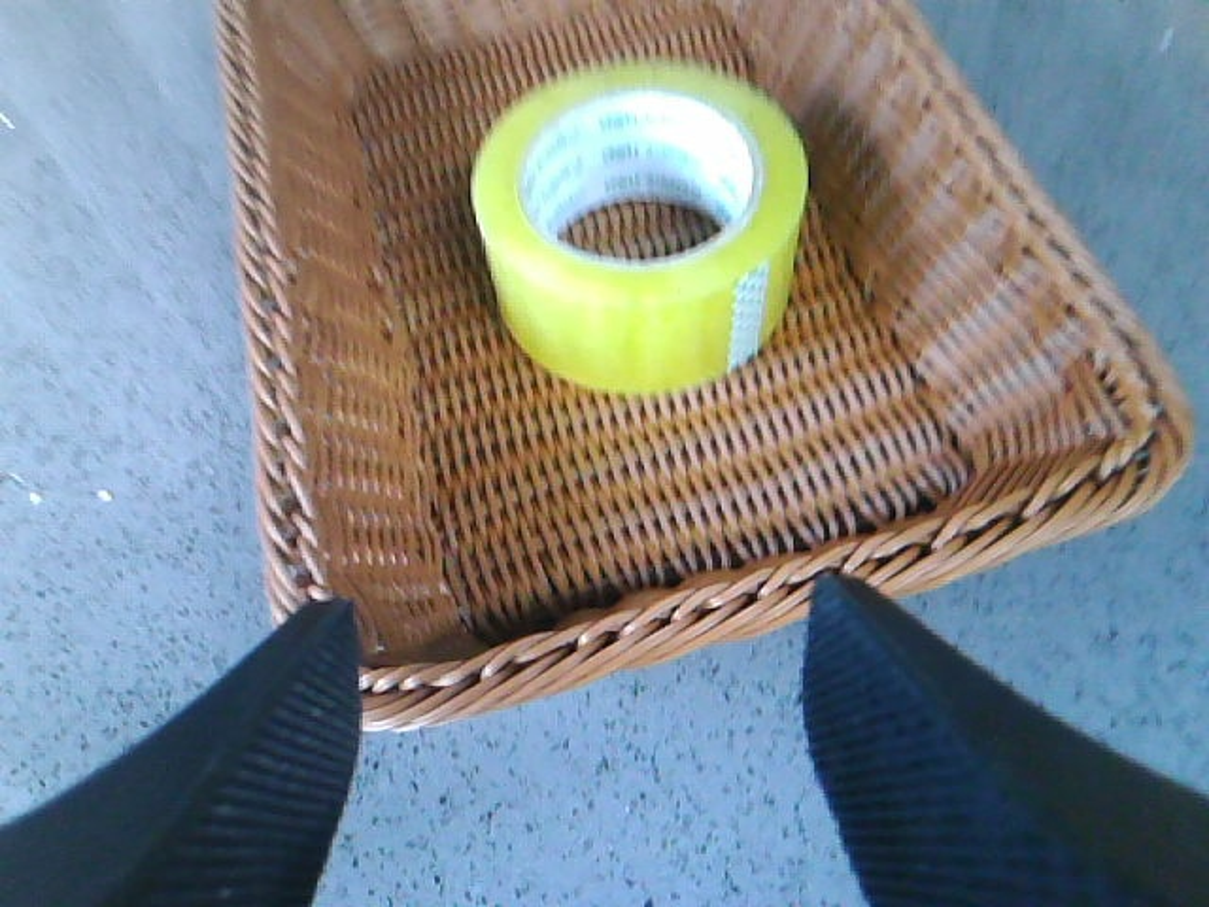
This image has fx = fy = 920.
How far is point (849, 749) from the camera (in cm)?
10.5
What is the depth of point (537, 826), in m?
0.266
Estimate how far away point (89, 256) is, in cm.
39.0
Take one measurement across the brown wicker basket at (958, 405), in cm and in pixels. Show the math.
Real size ≈ 24.8 cm
Edge pixels: (251, 370), (1117, 295)
Apparent size = sqrt((1117 - 251)^2 + (370 - 295)^2) = 869 px
